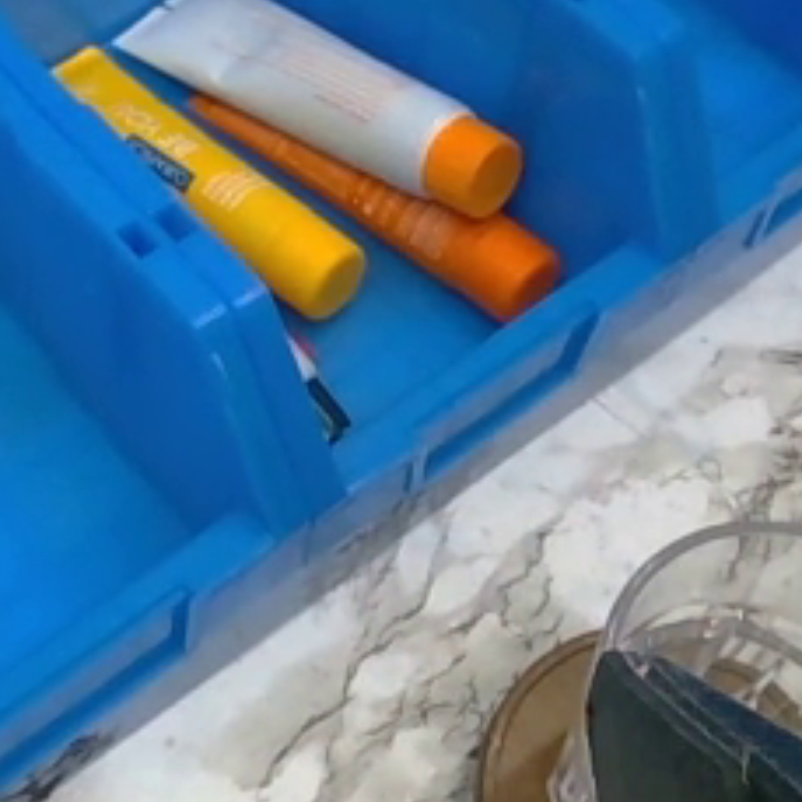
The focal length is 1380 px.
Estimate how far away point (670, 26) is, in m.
0.382
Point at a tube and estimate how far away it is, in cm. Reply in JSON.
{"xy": [218, 40], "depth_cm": 49.2}
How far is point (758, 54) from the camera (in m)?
0.528
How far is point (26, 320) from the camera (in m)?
0.441
